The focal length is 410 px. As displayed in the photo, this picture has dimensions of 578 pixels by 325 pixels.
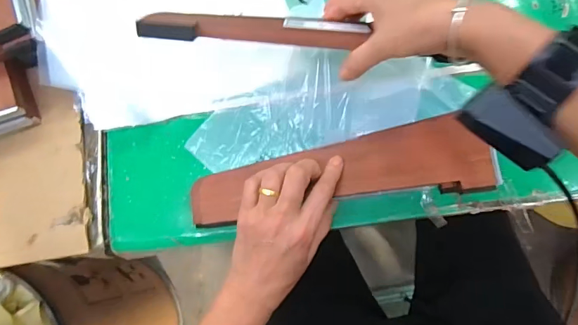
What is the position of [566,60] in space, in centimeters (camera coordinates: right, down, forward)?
(18.4, -6.8, 27.1)

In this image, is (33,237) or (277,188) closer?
(277,188)

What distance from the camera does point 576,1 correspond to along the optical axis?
438mm

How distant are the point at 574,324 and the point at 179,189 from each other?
0.841 meters

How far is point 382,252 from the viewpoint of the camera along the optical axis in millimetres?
1016

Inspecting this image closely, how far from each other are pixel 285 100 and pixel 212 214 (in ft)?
0.491

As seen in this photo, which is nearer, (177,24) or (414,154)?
(177,24)

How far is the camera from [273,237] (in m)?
0.380

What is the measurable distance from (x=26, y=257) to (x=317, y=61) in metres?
0.396

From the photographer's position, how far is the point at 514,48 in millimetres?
289

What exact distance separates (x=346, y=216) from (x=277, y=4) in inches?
10.19

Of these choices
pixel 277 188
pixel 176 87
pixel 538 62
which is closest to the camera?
pixel 538 62

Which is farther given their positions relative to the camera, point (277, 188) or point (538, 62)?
point (277, 188)

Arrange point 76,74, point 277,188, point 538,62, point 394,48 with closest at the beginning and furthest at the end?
point 538,62
point 394,48
point 277,188
point 76,74

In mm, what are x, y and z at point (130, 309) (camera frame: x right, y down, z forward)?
(-322, 299, 829)

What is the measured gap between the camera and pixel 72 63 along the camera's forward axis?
45.1cm

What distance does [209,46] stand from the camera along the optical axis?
515 millimetres

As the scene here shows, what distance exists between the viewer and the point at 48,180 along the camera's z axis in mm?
477

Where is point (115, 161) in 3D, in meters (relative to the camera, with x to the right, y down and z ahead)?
(-0.205, -0.001, 0.484)

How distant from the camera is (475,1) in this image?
29.7 cm

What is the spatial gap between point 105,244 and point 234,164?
0.573 ft

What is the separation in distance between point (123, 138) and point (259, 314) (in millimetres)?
262

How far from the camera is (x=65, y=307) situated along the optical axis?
0.674 meters
